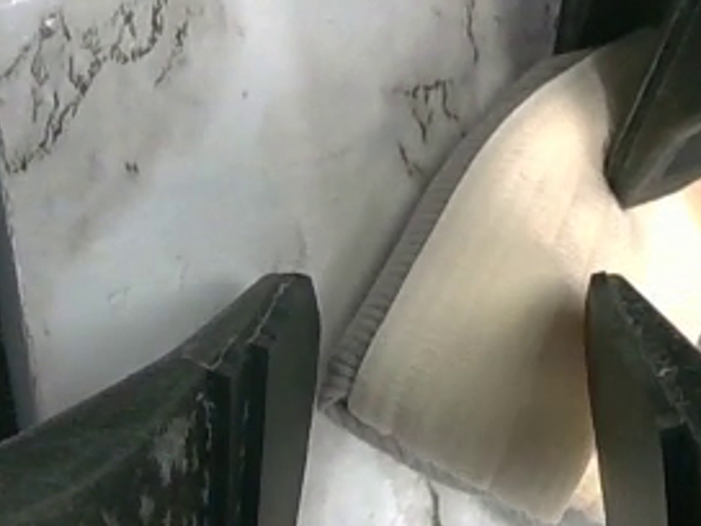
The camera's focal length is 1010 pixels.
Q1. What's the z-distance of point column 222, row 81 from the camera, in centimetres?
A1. That's 15.4cm.

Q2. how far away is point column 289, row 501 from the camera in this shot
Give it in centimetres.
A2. 13.4cm, roughly.

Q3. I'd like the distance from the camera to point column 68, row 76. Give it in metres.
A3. It's about 0.143m away.

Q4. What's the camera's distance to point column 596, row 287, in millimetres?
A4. About 134mm from the camera.

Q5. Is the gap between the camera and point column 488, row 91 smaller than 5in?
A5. no

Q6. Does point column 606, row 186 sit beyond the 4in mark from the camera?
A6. yes

